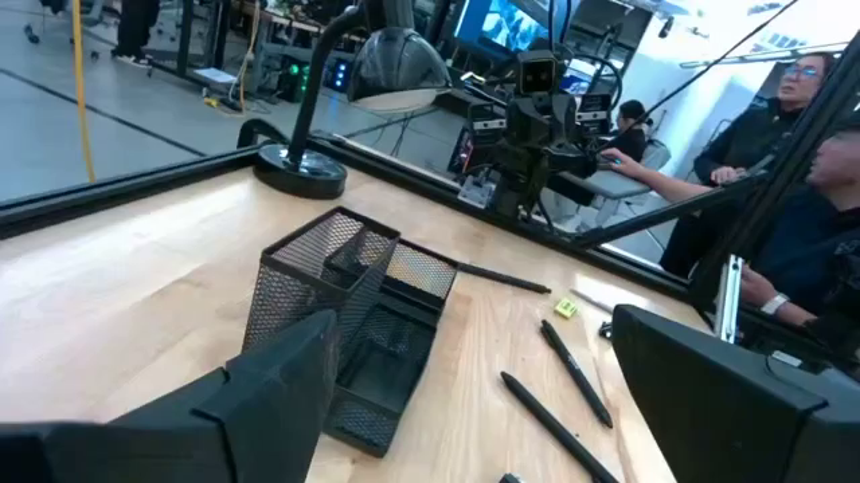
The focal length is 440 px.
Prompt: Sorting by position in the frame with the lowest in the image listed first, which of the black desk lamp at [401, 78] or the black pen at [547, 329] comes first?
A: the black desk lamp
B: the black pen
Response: B

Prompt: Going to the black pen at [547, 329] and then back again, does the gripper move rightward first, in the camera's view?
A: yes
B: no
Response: A

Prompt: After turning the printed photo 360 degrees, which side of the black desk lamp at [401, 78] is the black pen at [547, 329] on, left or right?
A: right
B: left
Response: A

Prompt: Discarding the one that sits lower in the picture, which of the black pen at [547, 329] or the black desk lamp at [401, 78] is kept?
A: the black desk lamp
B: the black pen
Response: A

